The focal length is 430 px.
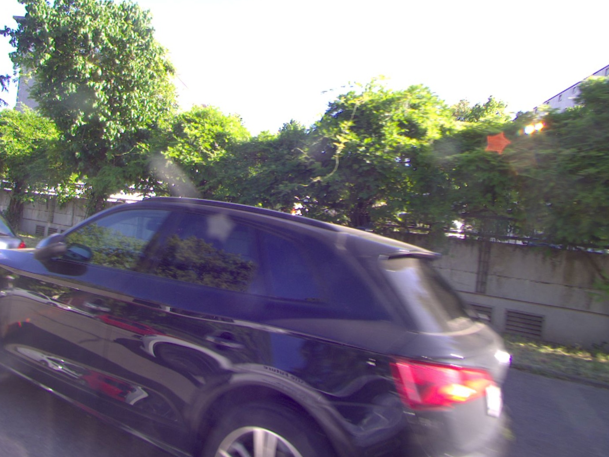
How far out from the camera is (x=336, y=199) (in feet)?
29.2

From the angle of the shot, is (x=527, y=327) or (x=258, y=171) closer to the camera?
(x=527, y=327)

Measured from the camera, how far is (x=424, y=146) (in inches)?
305

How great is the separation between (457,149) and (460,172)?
2.78ft

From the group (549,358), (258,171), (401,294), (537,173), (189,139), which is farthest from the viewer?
(189,139)

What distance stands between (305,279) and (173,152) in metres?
9.29

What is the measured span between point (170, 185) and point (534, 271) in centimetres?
968

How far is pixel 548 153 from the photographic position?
22.9 ft

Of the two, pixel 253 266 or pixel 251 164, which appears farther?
pixel 251 164

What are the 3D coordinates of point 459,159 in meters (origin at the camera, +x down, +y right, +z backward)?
(-1.10, 2.55, -7.41)

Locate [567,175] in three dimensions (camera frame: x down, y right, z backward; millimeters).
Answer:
(-768, 3927, -6834)

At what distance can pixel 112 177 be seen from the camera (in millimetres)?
11129

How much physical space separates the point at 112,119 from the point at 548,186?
32.6 ft

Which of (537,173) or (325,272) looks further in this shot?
(537,173)

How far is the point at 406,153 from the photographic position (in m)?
8.55

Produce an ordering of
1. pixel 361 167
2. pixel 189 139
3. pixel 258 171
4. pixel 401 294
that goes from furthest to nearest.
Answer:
pixel 189 139
pixel 258 171
pixel 361 167
pixel 401 294

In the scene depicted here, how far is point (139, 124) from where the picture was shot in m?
11.6

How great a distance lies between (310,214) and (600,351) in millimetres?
5890

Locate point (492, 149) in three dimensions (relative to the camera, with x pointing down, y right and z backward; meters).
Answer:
(-1.29, 3.17, -7.62)

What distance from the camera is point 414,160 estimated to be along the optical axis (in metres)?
8.88

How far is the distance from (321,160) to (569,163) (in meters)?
4.47

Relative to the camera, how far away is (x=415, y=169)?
8994 mm

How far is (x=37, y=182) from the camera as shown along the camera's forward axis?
15.7 m
